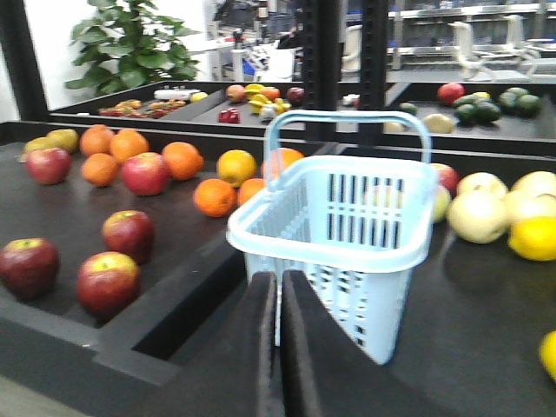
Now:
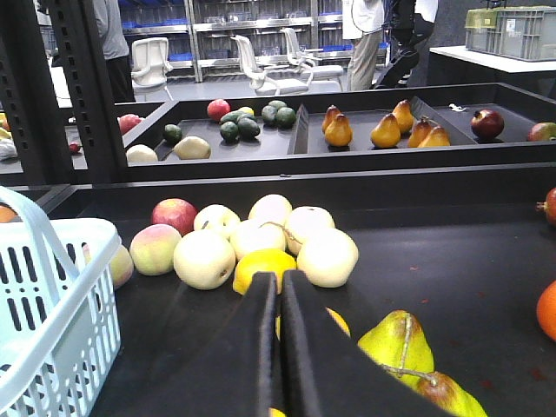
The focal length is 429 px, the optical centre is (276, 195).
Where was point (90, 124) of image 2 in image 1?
[370, 92]
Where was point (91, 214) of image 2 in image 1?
hidden
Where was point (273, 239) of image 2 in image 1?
[552, 209]
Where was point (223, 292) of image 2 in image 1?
[492, 248]
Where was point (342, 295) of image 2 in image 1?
out of view
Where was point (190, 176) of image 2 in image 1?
[441, 149]
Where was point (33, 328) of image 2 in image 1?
[340, 240]
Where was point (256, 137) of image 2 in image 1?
[494, 122]
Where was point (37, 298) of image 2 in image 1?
[350, 217]
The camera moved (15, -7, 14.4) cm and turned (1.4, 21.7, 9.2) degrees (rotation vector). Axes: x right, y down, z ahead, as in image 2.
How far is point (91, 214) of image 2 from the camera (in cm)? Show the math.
Match in image 1: hidden, so can't triangulate
Depth: about 82.3 cm
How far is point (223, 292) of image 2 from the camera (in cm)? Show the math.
Match in image 1: (492, 248)
Lens distortion: small
Corrected for the turn = (492, 248) rotated by (-1.4, -21.7, -9.2) degrees = (320, 233)
Shift in x = 320 - 223 = 97 px
Pixels from centre = 320 - 276 = 44 px
Depth = (focal length * move right - pixels from centre * move ahead) / shift = (429 * 15 - 44 * 14.4) / 97 = (6435 - 633.6) / 97 = 5801.4 / 97 = 59.8 cm
